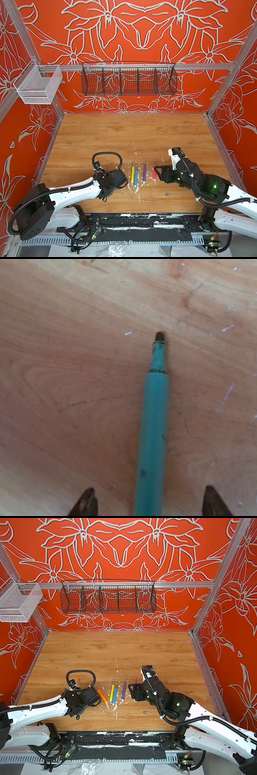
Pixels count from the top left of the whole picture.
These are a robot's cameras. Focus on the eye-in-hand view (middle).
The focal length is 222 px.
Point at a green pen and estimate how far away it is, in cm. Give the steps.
Location: (152, 439)
Opposite edges: (139, 448), (166, 449)
Size in the image = √((166 − 139)² + (449 − 448)²) = 27 px
Real size ≈ 1.5 cm
Depth = focal length × real size / size in the image = 222 × 1.5 / 27 = 12.3 cm
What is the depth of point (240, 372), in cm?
14.4
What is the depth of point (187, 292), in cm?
15.4
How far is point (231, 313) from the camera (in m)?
0.151
